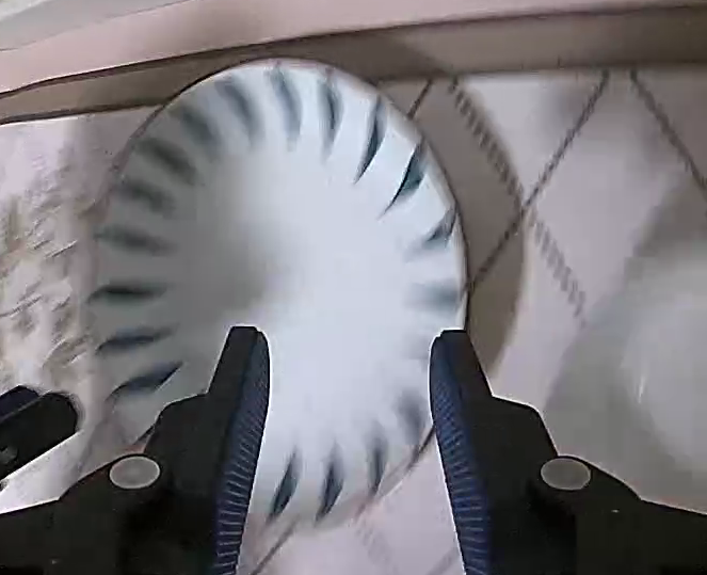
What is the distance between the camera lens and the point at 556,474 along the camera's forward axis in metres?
0.082

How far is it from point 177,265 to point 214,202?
36mm

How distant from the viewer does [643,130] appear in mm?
208

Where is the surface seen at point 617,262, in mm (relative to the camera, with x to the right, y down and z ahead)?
(90, -6, 214)

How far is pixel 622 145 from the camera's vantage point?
0.694ft

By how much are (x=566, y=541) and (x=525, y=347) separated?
6.28 inches

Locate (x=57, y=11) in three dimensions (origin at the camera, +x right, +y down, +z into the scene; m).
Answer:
(-0.162, -0.144, 0.309)

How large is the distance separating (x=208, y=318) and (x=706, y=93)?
227 mm

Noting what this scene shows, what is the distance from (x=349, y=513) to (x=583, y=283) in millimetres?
132

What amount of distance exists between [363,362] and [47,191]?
22.4cm

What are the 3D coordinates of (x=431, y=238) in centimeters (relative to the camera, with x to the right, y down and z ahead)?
(2.9, -1.8, 24.4)

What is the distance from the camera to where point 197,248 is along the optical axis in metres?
0.301

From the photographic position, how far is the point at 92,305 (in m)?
0.305

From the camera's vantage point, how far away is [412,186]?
24.2 centimetres

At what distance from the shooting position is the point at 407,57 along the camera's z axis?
0.813 ft

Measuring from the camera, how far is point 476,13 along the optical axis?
0.231m

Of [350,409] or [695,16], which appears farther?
[350,409]

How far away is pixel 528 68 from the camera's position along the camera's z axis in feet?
0.743

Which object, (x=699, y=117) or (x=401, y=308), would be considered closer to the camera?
(x=699, y=117)

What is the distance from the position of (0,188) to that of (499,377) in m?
0.332

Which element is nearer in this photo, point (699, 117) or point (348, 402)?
point (699, 117)
